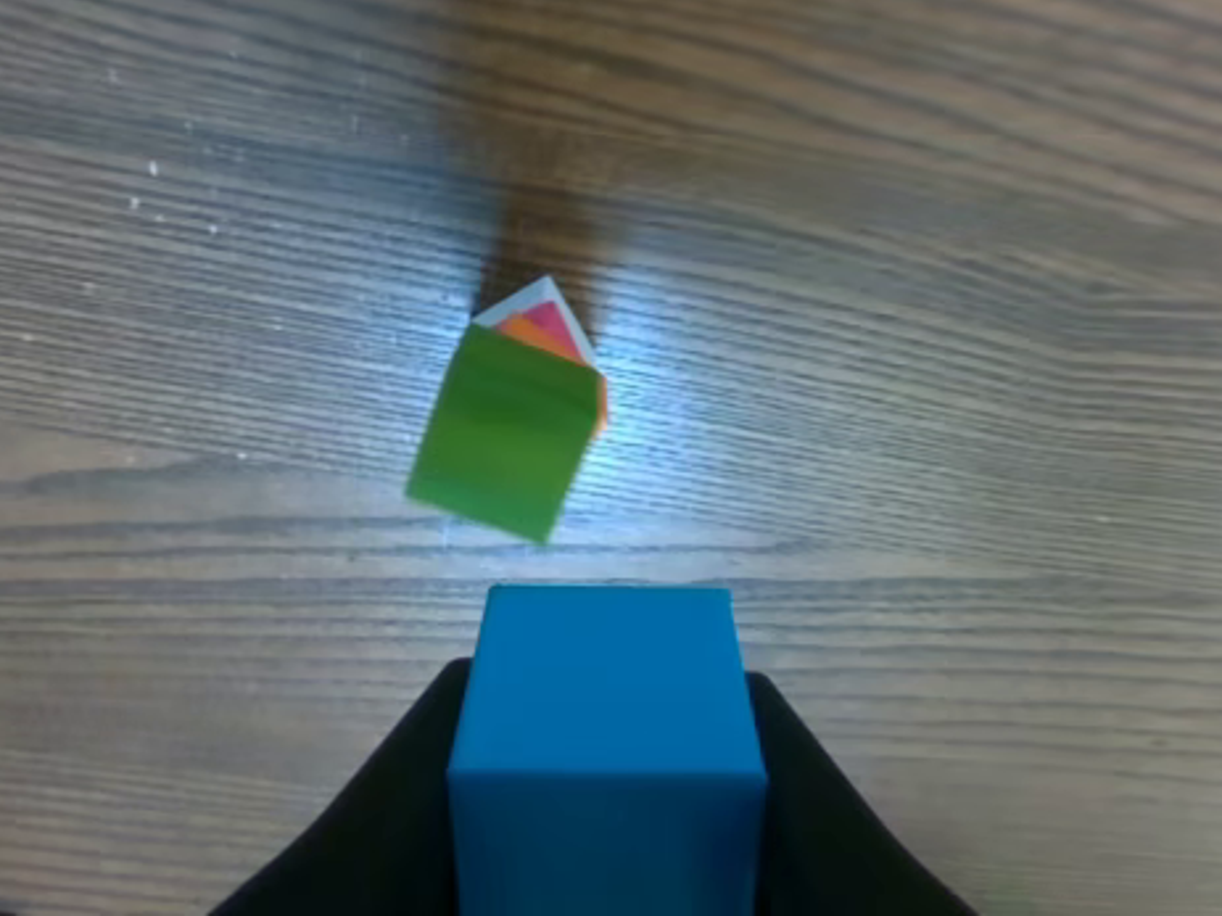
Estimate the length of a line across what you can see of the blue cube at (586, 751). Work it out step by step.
Real span ≈ 2.7 cm
Edge pixels: (455, 751), (758, 751)
Span in pixels = 758 − 455 = 303 px
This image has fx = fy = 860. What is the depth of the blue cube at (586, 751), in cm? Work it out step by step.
Depth = focal length × real span ÷ span in pixels = 860 × 2.7 ÷ 303 = 7.7 cm
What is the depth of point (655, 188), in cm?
22.8
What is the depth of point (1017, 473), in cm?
26.2
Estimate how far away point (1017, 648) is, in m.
0.285
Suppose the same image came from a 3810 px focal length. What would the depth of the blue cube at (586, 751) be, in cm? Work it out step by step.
Depth = focal length × real span ÷ span in pixels = 3810 × 2.7 ÷ 303 = 34.0 cm
